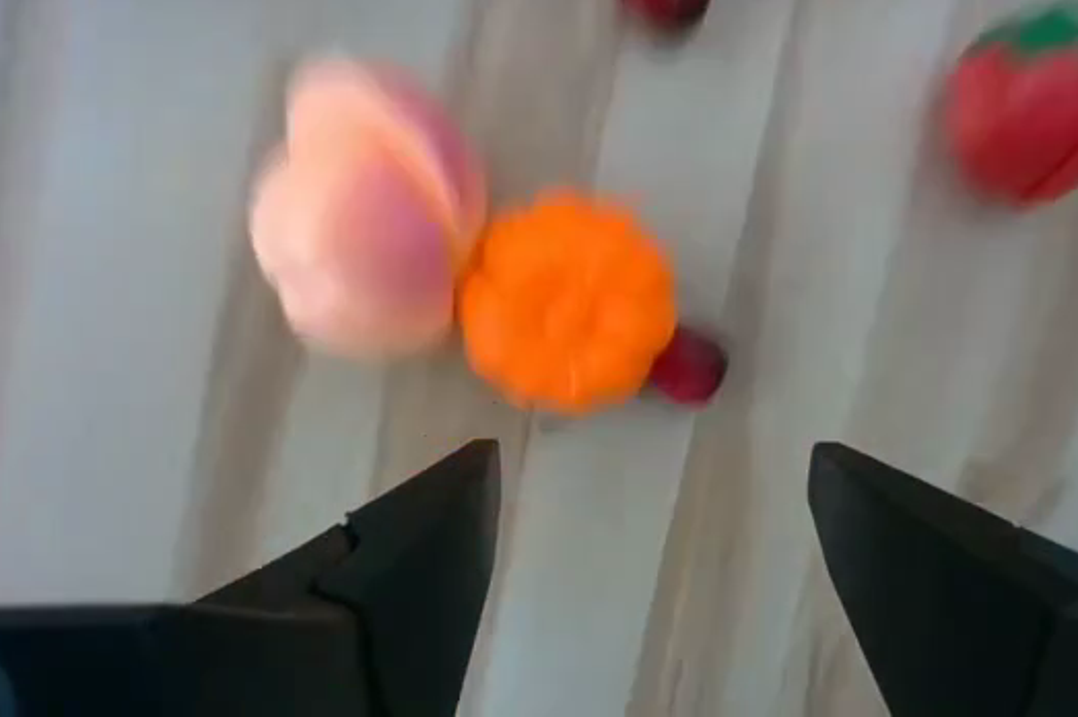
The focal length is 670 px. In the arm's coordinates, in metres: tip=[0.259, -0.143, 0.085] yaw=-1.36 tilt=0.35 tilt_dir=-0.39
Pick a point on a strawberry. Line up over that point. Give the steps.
Strawberry: at (1048, 101)
Where the gripper would land: (577, 405)
Offset right in the picture ≈ 0.108 m
Offset up in the picture ≈ 0.077 m
Picture right, in the arm's axes = (cos(yaw), sin(yaw)) = (cos(-1.36), sin(-1.36)) = (0.209, -0.978)
Picture up, in the arm's axes = (-sin(yaw), cos(yaw)) = (0.978, 0.209)
Move = offset right × picture right + offset up × picture up = 0.108 × (0.209, -0.978) + 0.077 × (0.978, 0.209) = (0.098, -0.090) m
Target = tip + move = (0.259, -0.143) + (0.098, -0.090) = (0.357, -0.233) m
Distance to move = √(0.098² + (-0.090)²) = 0.133 m
Lined up before moving (within 0.02 m)? 0.133 ≥ 0.02, so no
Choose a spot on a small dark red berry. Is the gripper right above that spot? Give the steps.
Small dark red berry: at (689, 363)
Where the gripper would land: (577, 405)
Offset right in the picture ≈ 0.025 m
Offset up in the picture ≈ 0.013 m
Picture right, in the arm's axes = (cos(yaw), sin(yaw)) = (cos(-1.36), sin(-1.36)) = (0.209, -0.978)
Picture up, in the arm's axes = (-sin(yaw), cos(yaw)) = (0.978, 0.209)
Move = offset right × picture right + offset up × picture up = 0.025 × (0.209, -0.978) + 0.013 × (0.978, 0.209) = (0.018, -0.022) m
Target = tip + move = (0.259, -0.143) + (0.018, -0.022) = (0.277, -0.165) m
Distance to move = √(0.018² + (-0.022)²) = 0.028 m
Lined up (within 0.02 m)? 0.028 ≥ 0.02, so no
